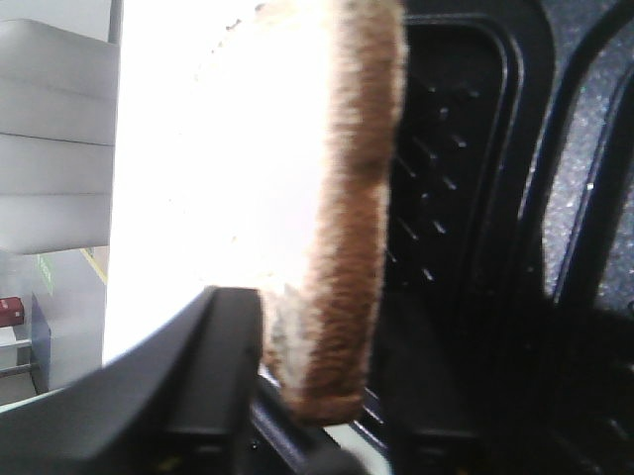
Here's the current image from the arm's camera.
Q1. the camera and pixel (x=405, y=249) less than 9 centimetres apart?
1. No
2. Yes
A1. 1. No

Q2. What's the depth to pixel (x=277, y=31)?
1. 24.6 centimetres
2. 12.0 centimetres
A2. 2. 12.0 centimetres

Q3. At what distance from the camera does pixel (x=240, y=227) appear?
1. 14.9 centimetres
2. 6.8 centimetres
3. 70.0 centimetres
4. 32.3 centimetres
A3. 1. 14.9 centimetres

